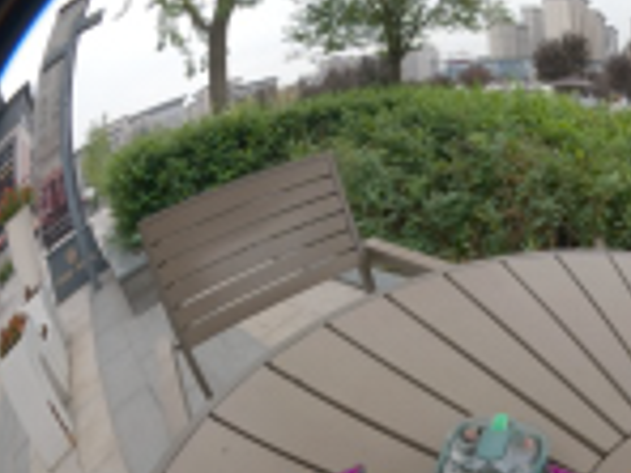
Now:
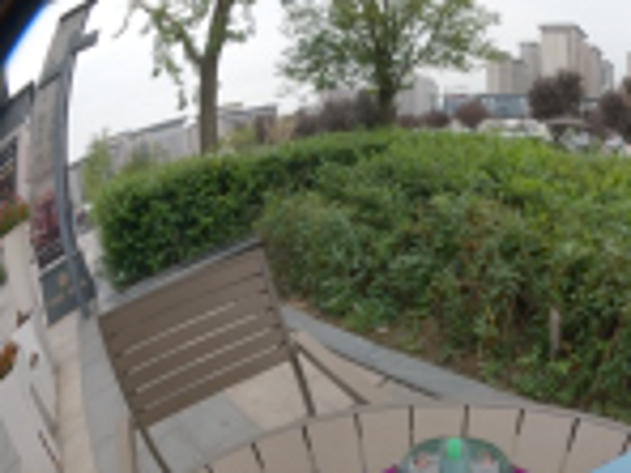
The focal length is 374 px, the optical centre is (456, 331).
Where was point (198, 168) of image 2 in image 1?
[215, 125]
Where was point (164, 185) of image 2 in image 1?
[180, 142]
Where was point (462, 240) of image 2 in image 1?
[503, 174]
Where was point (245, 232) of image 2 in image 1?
hidden
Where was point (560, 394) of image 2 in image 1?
hidden
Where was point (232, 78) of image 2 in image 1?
[240, 44]
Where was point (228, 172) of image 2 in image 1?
[246, 127]
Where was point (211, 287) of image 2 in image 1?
[273, 189]
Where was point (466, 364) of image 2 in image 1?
hidden
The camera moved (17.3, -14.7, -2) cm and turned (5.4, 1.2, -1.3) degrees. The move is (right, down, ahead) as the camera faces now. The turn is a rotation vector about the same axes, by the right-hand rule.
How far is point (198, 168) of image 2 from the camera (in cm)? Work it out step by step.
Match in image 1: (215, 125)
Lens distortion: too large to triangulate
Depth by eye ≈ 226.7 cm
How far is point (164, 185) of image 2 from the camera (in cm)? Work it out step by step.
Match in image 1: (180, 142)
Lens distortion: too large to triangulate
Depth by eye ≈ 203.1 cm
